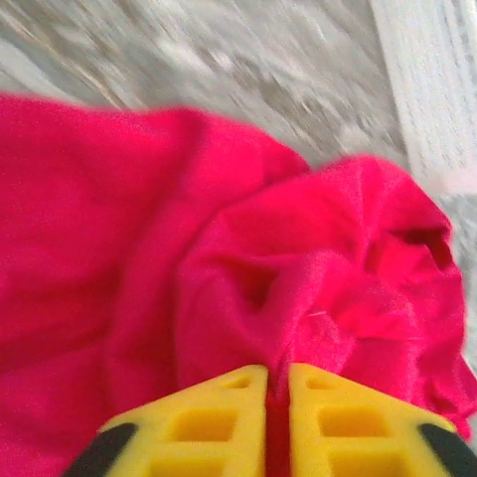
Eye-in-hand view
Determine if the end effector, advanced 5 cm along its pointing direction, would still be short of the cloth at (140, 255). yep
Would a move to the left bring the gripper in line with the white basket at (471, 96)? nope
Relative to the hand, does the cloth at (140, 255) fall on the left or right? left
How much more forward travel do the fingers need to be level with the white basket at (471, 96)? 0.288 m
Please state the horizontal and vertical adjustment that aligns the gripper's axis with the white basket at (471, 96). right by 0.168 m and up by 0.039 m
